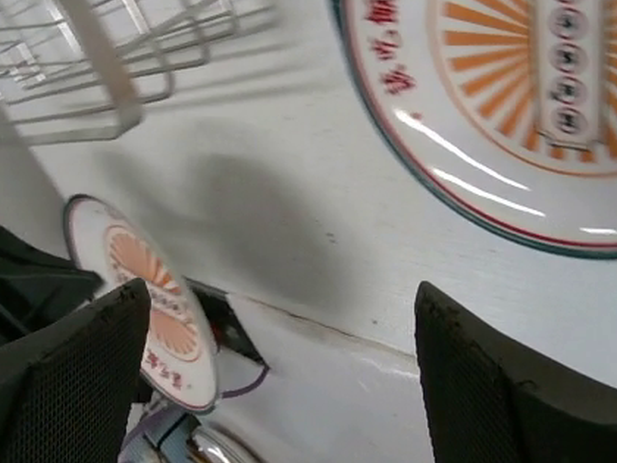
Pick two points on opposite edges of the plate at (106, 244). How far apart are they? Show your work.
Actual span ≈ 16.8 cm
Edge pixels: (84, 196), (211, 406)
Apparent span = √((211 - 84)² + (406 - 196)²) = 245 px
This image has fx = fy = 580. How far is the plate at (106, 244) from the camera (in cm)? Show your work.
Depth = focal length × actual span / apparent span = 580 × 16.8 / 245 = 39.8 cm
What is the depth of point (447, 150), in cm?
26.6
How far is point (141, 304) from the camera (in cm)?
14.4
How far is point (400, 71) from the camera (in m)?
0.260
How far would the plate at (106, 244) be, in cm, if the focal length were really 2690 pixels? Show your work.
Depth = focal length × actual span / apparent span = 2690 × 16.8 / 245 = 184.5 cm
